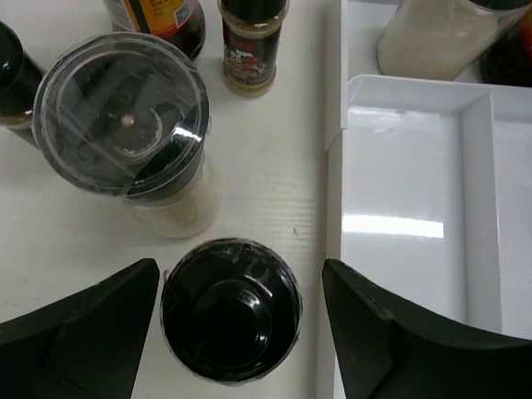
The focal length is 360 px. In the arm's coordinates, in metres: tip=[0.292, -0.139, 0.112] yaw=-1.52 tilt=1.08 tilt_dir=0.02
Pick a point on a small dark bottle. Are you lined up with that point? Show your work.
Small dark bottle: pixel (1, 78)
Going straight down, the gripper lands at: (238, 267)
Error right in the image ≈ -0.106 m
Error up in the image ≈ 0.083 m
Image right, in the arm's axes = (cos(yaw), sin(yaw)) = (cos(-1.52), sin(-1.52)) = (0.051, -0.999)
Image up, in the arm's axes = (-sin(yaw), cos(yaw)) = (0.999, 0.051)
Move = error right × image right + error up × image up = -0.106 × (0.051, -0.999) + 0.083 × (0.999, 0.051) = (0.078, 0.110) m
Target = tip + move = (0.292, -0.139) + (0.078, 0.110) = (0.370, -0.029) m
Length of the move = √(0.078² + 0.110²) = 0.135 m
Lined up (within 0.02 m)? 0.135 ≥ 0.02, so no
